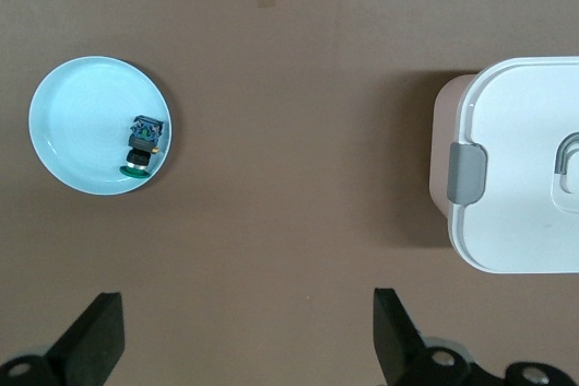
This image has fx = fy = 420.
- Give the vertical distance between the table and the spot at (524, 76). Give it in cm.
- 15.3 cm
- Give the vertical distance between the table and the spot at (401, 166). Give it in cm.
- 0.0 cm
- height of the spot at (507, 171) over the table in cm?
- 15.1 cm
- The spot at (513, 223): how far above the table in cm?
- 15.0 cm
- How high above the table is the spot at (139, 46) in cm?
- 0.0 cm
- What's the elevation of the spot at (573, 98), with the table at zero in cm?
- 15.3 cm
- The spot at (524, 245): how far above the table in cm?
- 15.0 cm
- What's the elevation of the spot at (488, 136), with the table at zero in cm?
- 15.1 cm
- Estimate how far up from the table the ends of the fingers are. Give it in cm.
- 42.4 cm
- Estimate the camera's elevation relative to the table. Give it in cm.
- 57.5 cm
